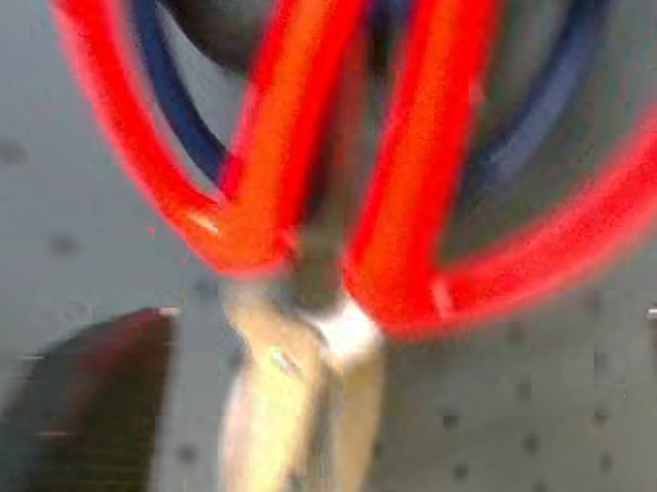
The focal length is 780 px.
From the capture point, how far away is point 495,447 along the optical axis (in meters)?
0.254

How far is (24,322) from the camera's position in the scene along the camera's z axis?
7.62 inches

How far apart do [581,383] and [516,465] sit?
3.9cm

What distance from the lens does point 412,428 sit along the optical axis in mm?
240

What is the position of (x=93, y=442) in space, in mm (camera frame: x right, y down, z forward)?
(-22, 19, 73)

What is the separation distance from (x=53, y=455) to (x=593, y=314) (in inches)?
7.60

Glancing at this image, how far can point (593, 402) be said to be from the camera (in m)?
0.251

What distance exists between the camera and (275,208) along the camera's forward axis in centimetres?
11.2

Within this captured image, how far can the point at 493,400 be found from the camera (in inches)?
9.53

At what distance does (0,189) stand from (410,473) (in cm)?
15.2

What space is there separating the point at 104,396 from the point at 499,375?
0.178 m

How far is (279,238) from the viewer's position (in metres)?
0.115

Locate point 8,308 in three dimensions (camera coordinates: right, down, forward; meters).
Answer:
(-0.079, 0.016, 0.192)

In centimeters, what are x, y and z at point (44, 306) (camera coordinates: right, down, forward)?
(-7.1, 1.5, 19.3)

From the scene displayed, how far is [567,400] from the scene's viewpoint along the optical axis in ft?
0.816

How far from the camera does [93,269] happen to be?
0.625 ft
